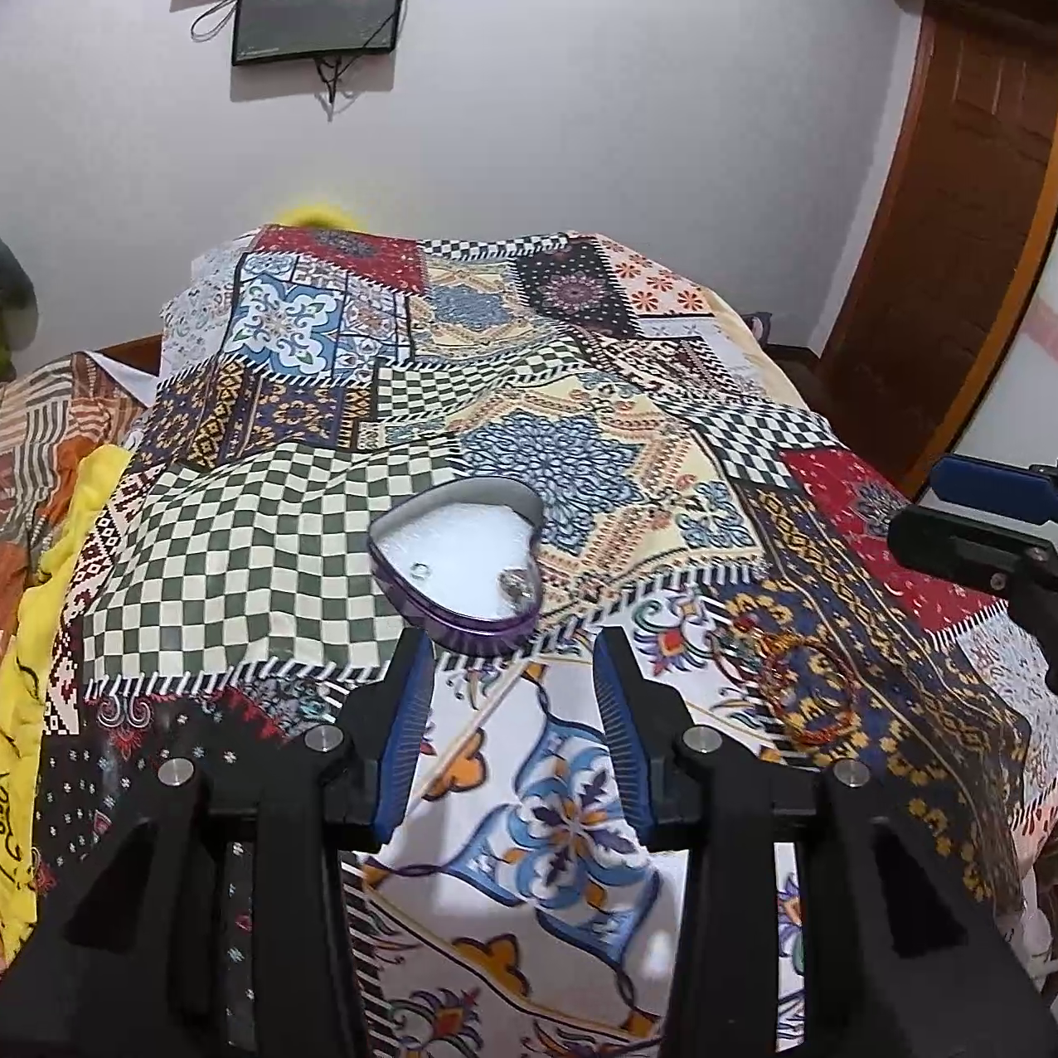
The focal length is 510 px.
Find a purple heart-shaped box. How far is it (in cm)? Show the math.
Location: (460, 560)
Edges: (371, 565), (538, 567)
Size in pixels = √((538 - 371)² + (567 - 565)²) = 167 px
True size ≈ 8.7 cm
Depth = focal length × true size / size in pixels = 510 × 8.7 / 167 = 26.6 cm
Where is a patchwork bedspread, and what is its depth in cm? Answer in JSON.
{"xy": [597, 378], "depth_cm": 41.9}
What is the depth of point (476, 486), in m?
0.30
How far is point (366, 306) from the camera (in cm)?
52.2
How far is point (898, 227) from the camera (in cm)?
133.2
